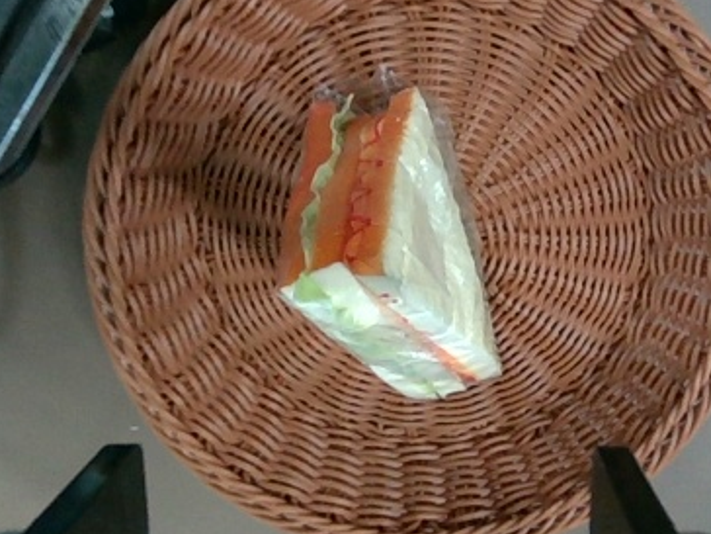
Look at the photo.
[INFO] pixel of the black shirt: not in view
